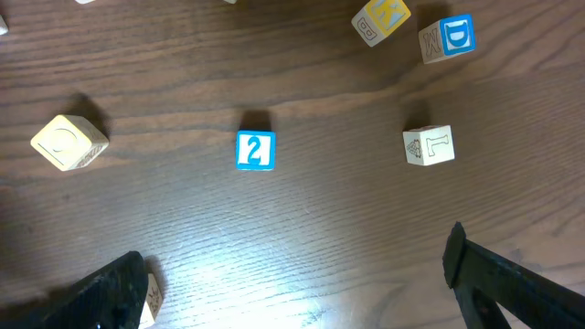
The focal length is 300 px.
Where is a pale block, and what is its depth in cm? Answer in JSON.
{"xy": [69, 142], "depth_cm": 20.8}
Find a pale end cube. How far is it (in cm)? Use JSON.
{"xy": [153, 302], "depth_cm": 24.3}
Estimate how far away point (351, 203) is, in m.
0.28
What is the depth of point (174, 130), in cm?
24.8
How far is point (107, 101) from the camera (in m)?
0.24
